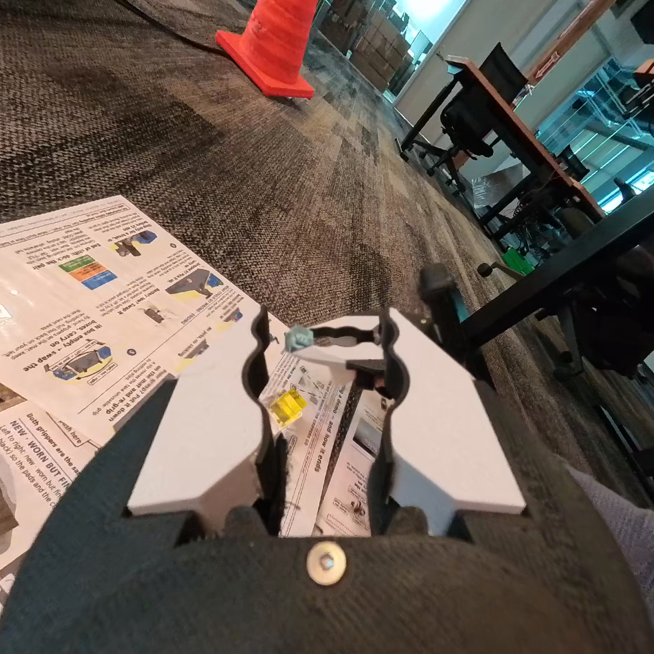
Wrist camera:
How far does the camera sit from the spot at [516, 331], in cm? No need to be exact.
142 cm
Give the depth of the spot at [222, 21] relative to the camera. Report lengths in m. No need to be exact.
1.55 m
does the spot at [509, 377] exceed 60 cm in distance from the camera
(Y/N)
Y
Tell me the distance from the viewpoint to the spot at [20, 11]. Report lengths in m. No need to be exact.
0.60 m
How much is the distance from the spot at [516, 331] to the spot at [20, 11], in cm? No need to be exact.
170 cm
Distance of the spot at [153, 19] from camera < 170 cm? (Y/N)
Y
